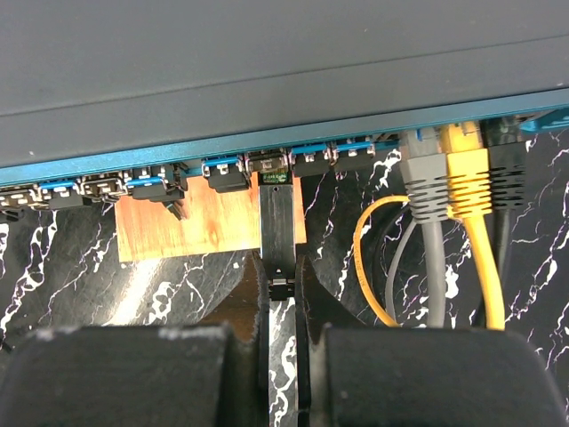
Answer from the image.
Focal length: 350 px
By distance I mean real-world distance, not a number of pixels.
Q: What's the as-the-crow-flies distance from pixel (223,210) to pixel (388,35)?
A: Looks like 12.9 in.
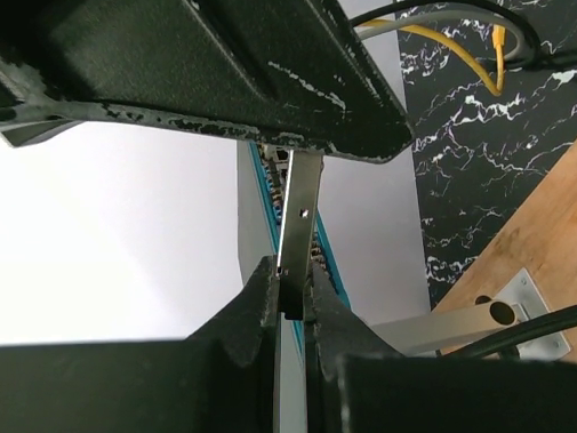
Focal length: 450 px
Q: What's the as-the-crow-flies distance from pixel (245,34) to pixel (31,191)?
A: Looks like 26.6 in.
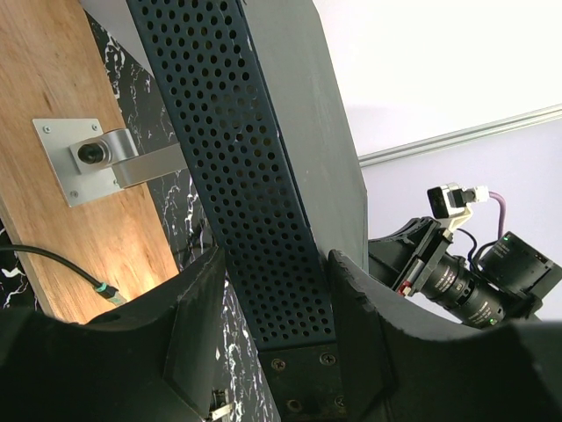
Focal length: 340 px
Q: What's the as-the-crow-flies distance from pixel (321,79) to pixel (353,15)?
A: Looks like 14.1 in.
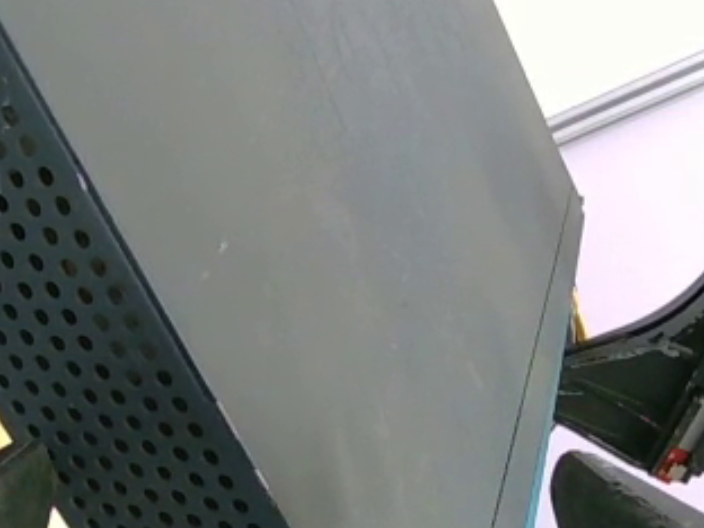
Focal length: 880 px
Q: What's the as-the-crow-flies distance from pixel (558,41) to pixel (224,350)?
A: Looks like 37.3 in.
